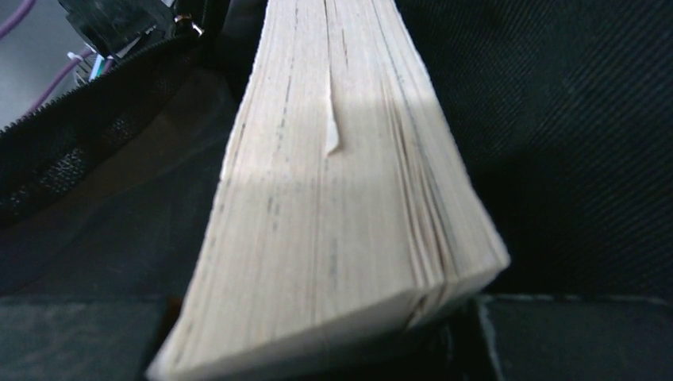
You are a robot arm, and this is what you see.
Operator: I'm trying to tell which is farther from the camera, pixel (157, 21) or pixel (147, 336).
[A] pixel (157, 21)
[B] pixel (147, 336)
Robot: A
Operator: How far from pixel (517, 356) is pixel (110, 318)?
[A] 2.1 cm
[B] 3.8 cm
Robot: B
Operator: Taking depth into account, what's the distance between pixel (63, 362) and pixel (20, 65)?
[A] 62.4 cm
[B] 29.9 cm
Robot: A
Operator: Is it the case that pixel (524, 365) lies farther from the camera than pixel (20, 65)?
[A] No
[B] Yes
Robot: A
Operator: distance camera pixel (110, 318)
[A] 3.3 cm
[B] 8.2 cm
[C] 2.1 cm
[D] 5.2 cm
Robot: A
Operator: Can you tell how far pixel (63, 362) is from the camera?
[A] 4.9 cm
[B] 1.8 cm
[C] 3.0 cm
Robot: C
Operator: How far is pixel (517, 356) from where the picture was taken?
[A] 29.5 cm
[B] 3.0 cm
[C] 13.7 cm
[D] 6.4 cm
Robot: B
